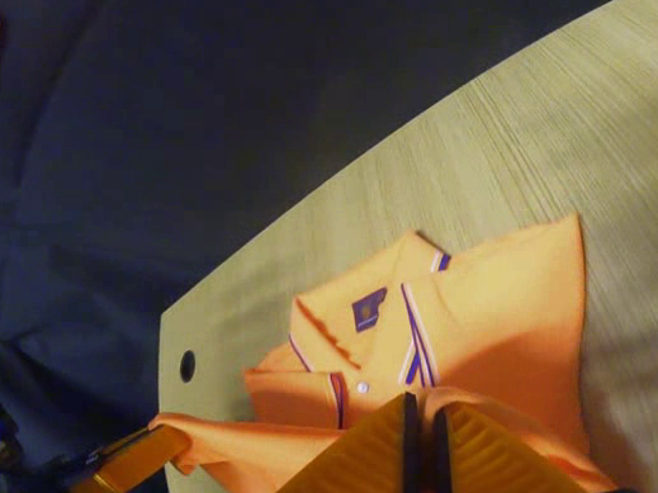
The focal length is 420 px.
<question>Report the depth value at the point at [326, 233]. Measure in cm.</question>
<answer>Roughly 37.8 centimeters from the viewpoint.</answer>
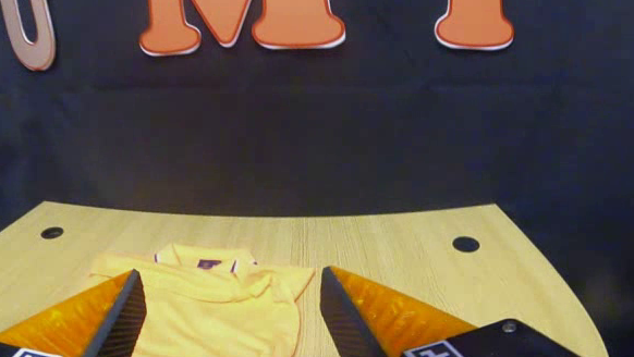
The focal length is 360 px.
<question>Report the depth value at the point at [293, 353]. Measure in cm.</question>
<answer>Roughly 36.8 centimeters from the viewpoint.</answer>
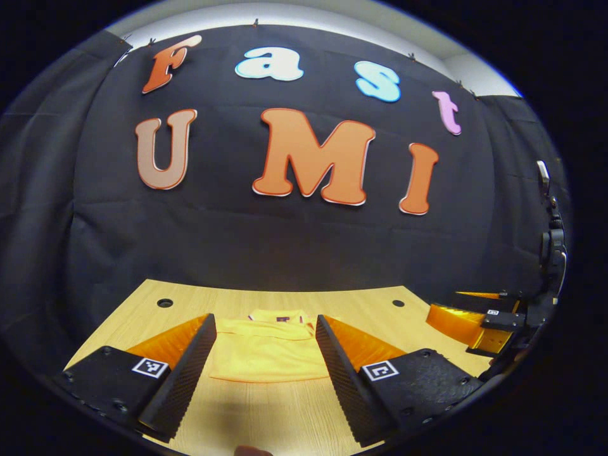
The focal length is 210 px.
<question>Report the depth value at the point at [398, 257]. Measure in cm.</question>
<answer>Roughly 75.9 centimeters from the viewpoint.</answer>
